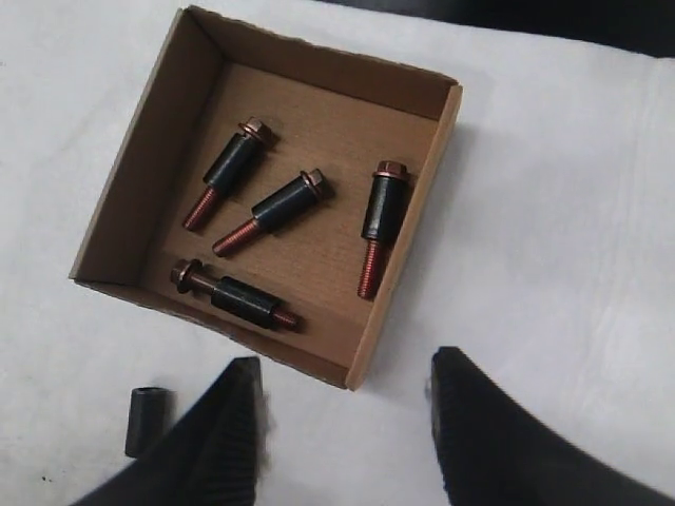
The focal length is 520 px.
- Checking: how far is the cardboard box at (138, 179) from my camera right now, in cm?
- 27.2cm
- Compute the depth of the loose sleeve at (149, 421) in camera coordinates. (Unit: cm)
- 27.9cm
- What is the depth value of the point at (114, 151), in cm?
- 31.4cm
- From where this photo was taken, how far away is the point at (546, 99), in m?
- 0.286m
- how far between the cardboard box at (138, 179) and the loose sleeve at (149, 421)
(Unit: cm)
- 12.9cm
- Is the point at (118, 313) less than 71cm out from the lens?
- yes
